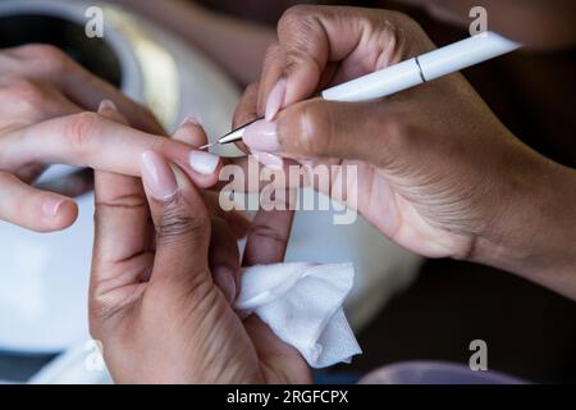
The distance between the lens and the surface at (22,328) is 447 millimeters.
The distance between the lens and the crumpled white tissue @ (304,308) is 391 millimeters.
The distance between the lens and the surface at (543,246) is 425 millimeters.
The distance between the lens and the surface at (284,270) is 395 millimeters.
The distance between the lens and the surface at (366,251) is 515 millimeters.
